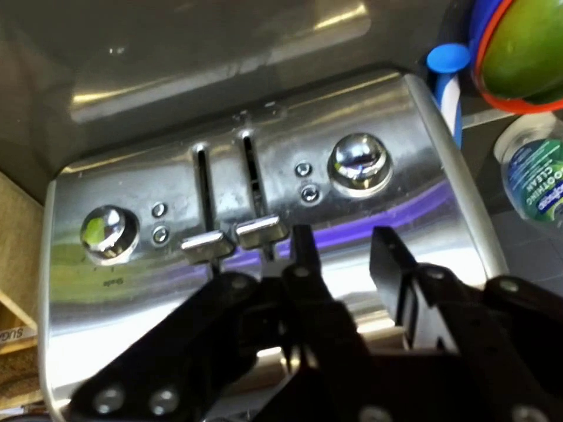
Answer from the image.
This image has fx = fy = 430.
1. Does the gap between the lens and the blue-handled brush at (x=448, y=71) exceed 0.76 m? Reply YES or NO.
NO
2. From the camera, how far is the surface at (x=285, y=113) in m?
Approx. 0.305 m
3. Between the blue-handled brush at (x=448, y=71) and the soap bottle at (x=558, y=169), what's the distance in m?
Approx. 0.138 m
